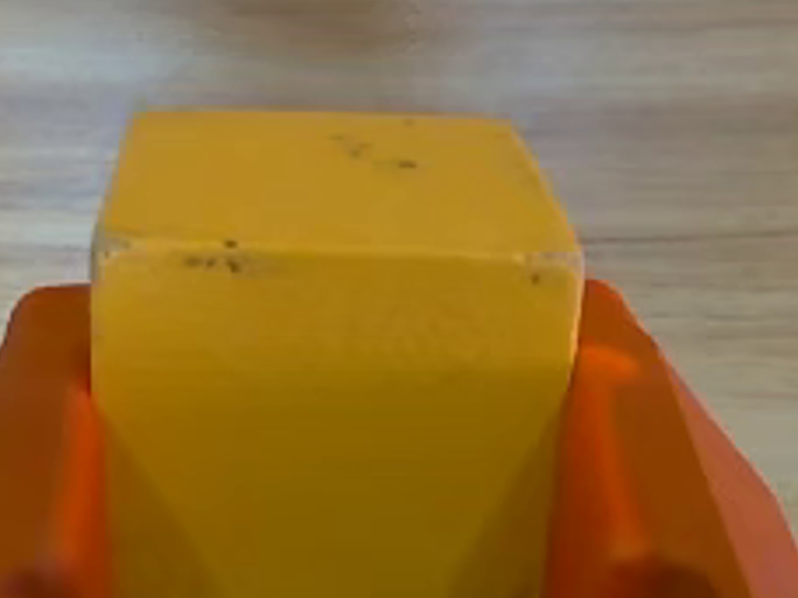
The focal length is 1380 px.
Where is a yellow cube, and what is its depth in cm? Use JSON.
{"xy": [334, 344], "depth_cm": 11.6}
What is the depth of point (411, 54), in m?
0.24
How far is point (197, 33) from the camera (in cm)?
23.8
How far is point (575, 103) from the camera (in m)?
0.24
